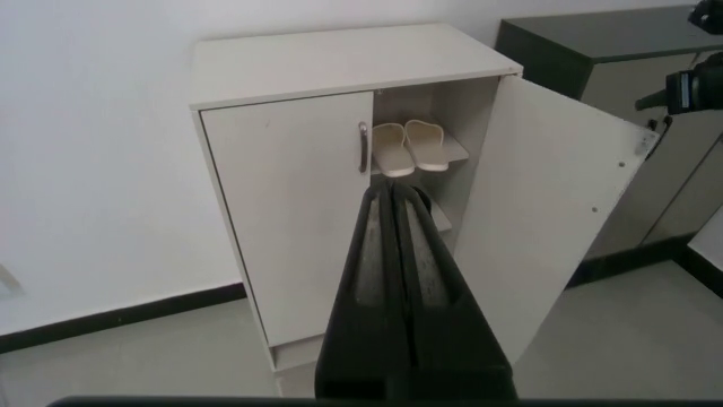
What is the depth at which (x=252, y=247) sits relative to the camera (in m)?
0.67

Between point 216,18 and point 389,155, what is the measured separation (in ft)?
1.36

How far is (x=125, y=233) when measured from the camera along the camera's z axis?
0.92 m

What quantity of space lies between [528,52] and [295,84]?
0.55 m

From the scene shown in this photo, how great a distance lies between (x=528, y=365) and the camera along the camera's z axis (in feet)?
3.52

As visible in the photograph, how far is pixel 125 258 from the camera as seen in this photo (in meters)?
0.96

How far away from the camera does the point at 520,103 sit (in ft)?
2.06

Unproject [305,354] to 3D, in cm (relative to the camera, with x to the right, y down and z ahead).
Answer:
(-15.5, 41.6, 104.3)

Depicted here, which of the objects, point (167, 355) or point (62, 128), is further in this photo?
point (167, 355)

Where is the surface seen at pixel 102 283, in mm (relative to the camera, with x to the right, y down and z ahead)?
(-697, 205, 991)

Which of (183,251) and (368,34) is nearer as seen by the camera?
(368,34)

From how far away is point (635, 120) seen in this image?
0.78m

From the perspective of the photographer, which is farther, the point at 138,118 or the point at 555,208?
the point at 138,118

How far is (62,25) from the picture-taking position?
62.7cm

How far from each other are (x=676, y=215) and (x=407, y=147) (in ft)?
3.34

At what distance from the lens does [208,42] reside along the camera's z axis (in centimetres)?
68.8

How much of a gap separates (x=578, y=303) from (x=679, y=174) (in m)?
0.49

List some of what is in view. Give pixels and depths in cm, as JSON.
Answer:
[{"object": "cabinet", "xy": [338, 68], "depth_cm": 57.4}, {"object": "door handle", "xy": [364, 147], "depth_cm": 59.6}]
